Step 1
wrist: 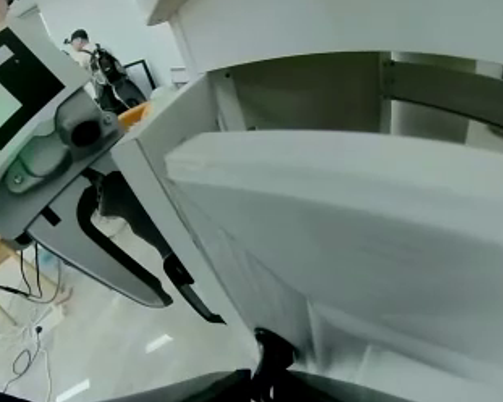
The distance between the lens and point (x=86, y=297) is 101.1 cm.
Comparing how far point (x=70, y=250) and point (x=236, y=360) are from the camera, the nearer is point (x=70, y=250).
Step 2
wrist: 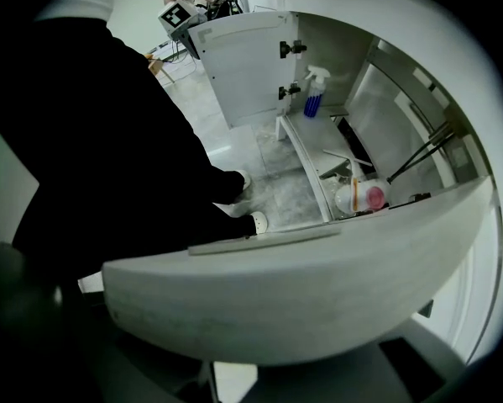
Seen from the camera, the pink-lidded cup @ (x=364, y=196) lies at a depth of 38.5 cm.
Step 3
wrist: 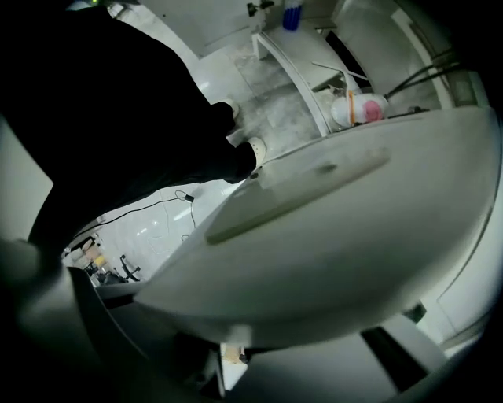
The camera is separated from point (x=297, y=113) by 49.7 cm.
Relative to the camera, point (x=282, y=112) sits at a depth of 50.6 cm.
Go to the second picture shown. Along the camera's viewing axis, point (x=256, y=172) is 73.0 cm out.
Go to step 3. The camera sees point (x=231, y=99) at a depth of 49.3 cm.
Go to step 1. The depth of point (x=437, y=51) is 8.4 cm.
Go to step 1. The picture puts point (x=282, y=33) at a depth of 16.4 cm.
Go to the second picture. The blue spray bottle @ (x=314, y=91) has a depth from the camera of 39.0 cm.
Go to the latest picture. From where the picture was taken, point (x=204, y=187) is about 70.5 cm away.
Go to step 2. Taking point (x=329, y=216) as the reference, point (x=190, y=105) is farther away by 56.3 cm.
